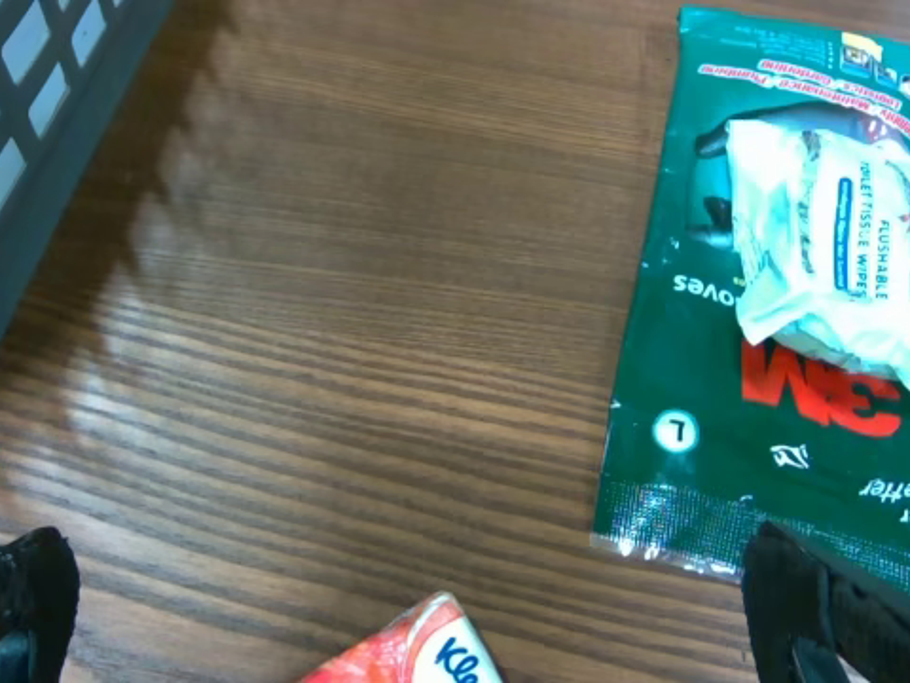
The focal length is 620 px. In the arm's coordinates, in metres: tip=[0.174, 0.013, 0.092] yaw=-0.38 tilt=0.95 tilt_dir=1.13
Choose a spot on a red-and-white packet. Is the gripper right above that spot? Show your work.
Red-and-white packet: pixel (429, 651)
Going straight down, the gripper lands at: (389, 615)
Error right in the picture ≈ 0.011 m
Error up in the picture ≈ -0.011 m
Picture right, in the arm's axes = (cos(yaw), sin(yaw)) = (cos(-0.38), sin(-0.38)) = (0.929, -0.371)
Picture up, in the arm's axes = (-sin(yaw), cos(yaw)) = (0.371, 0.929)
Move = error right × picture right + error up × picture up = 0.011 × (0.929, -0.371) + (-0.011) × (0.371, 0.929) = (0.006, -0.014) m
Goal = tip + move = (0.174, 0.013) + (0.006, -0.014) = (0.180, -0.001) m
Distance to move = √(0.006² + (-0.014)²) = 0.015 m
Lined up (within 0.02 m)? 0.015 < 0.02, so yes
